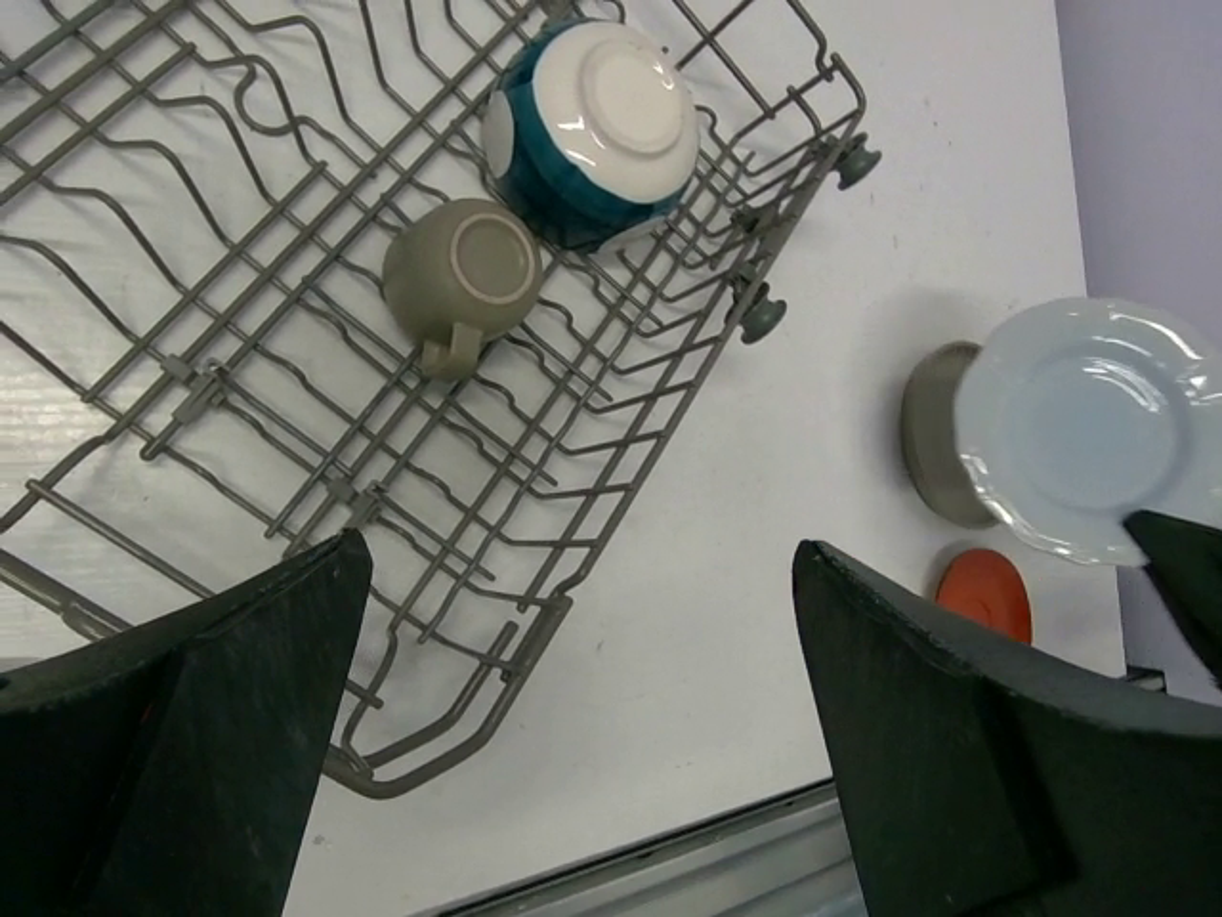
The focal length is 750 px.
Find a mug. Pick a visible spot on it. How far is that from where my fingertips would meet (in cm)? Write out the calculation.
Where the fingertips would meet: at (578, 552), depth ≈ 14.9 cm
Mug: at (461, 272), depth ≈ 31.8 cm
Ahead = object depth - fingertip depth = 31.8 - 14.9 = 16.9 cm
Right of the fingertips ≈ -5.7 cm
Down from the fingertips ≈ -9.9 cm
Total distance = √(ahead² + right² + down²) = √(16.9² + (-5.7)² + (-9.9)²) = 20.4 cm
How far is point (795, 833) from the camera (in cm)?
46.6
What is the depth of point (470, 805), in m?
0.37
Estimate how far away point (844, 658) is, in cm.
11.7
